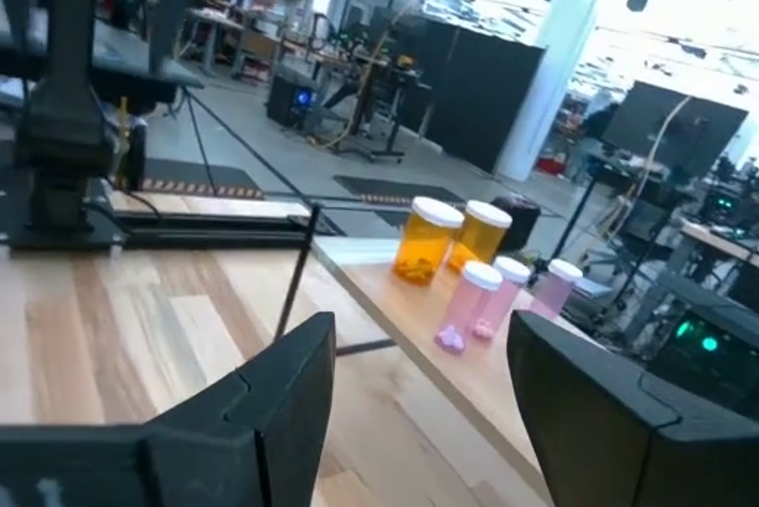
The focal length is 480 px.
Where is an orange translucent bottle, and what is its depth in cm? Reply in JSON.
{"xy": [435, 221], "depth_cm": 38.9}
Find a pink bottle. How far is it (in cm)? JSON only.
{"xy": [480, 279], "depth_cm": 31.3}
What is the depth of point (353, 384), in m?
0.498
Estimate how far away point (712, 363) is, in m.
2.446
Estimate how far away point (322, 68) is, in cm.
499.0
